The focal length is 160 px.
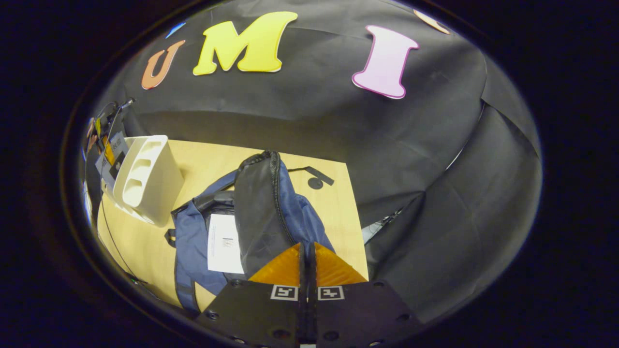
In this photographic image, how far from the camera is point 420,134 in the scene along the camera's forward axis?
43.8 cm

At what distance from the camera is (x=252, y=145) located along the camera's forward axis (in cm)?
61.7

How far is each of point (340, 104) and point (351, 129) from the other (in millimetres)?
111

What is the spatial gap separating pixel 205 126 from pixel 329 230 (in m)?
0.658

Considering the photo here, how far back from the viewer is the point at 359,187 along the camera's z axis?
735 millimetres

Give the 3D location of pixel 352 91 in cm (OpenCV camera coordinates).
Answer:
(13.7, -32.8, 37.5)

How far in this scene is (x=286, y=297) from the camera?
0.062 m

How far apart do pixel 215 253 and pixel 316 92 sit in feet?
1.871

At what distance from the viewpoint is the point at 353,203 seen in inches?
21.30

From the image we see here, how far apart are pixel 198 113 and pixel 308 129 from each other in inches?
18.11

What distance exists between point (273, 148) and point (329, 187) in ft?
0.941

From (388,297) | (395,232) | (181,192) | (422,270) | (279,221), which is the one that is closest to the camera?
(388,297)

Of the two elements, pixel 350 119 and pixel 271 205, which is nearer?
pixel 271 205

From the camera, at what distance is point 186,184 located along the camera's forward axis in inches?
17.54

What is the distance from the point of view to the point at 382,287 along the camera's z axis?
0.211 ft

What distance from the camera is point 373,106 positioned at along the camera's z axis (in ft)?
1.326

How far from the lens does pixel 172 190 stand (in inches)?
14.60

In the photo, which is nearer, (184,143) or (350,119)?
(350,119)

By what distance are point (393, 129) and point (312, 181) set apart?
363mm

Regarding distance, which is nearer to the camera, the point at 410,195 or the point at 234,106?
the point at 234,106

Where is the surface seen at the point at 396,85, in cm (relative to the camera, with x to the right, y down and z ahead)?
(26.7, -34.5, 31.5)

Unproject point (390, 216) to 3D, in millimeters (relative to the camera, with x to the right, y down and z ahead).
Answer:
(627, 225, 1043)

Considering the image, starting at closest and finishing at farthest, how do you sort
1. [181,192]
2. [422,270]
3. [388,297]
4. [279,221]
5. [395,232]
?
[388,297] < [279,221] < [181,192] < [422,270] < [395,232]
